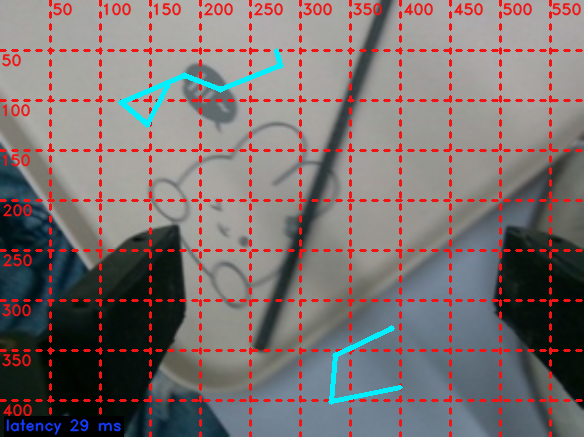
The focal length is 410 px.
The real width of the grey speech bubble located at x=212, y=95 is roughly 1.8 cm.
